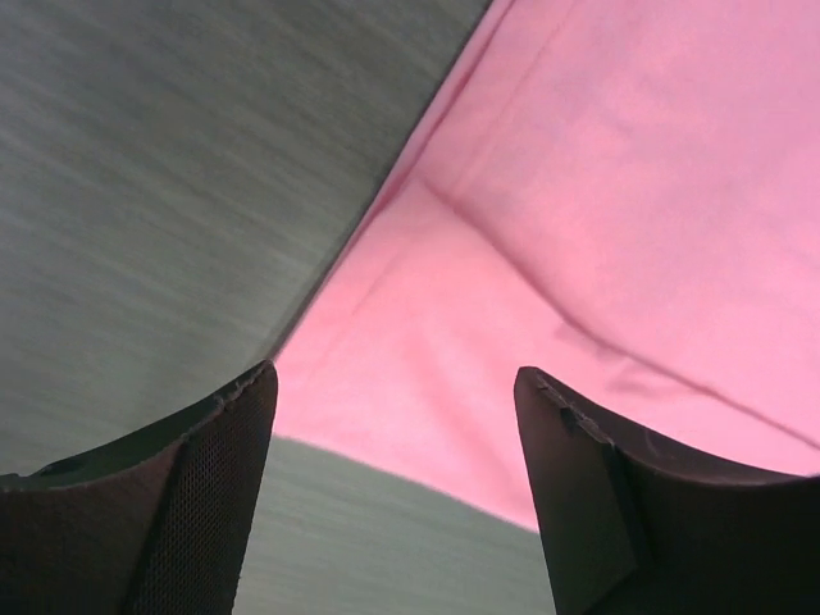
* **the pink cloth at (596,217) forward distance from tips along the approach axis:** 3.1in
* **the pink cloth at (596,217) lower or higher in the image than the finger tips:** Higher
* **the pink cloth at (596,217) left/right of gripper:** Right
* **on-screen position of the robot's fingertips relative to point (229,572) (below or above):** Above
